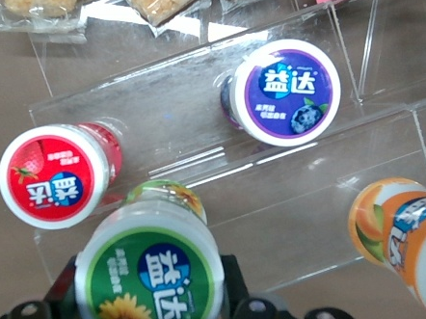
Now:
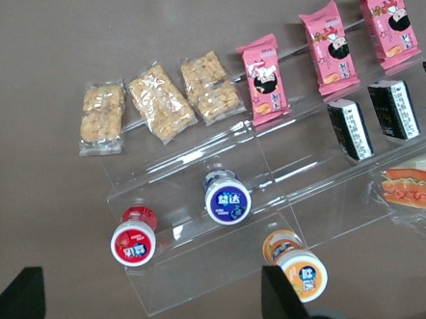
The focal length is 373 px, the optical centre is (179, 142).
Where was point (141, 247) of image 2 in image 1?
[70, 182]
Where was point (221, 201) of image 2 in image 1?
[271, 86]
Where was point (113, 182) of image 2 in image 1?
[58, 104]
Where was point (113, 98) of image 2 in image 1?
out of view
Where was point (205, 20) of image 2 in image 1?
out of view
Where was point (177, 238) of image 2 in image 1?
hidden
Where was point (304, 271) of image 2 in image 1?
out of view
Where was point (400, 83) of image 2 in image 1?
out of view
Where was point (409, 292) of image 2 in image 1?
out of view
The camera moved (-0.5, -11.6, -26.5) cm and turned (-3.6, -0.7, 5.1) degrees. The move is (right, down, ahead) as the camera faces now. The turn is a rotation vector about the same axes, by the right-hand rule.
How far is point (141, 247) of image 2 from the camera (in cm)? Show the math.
Same point in image 1: (70, 182)
Lens distortion: small
Without the rotation = (70, 182) rotated by (3.6, 0.7, -5.1) degrees = (78, 168)
Shift in y = 168 − 247 = -79 px
Pixels from centre = 168 − 142 = 26 px
Depth = (focal length × move down − pixels from centre × move ahead) ÷ shift = (373 × (-11.6) − 26 × (-26.5)) ÷ (-79) = (-4326.8 − (-689)) ÷ (-79) = -3637.8 ÷ (-79) = 46.0 cm
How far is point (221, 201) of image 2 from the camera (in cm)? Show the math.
Same point in image 1: (271, 86)
Lens distortion: small
Without the rotation = (271, 86) rotated by (3.6, 0.7, -5.1) degrees = (271, 53)
Shift in y = 53 − 201 = -148 px
Pixels from centre = 53 − 142 = -89 px
Depth = (focal length × move down − pixels from centre × move ahead) ÷ shift = (373 × (-11.6) − (-89) × (-26.5)) ÷ (-148) = (-4326.8 − 2358.5) ÷ (-148) = -6685.3 ÷ (-148) = 45.2 cm
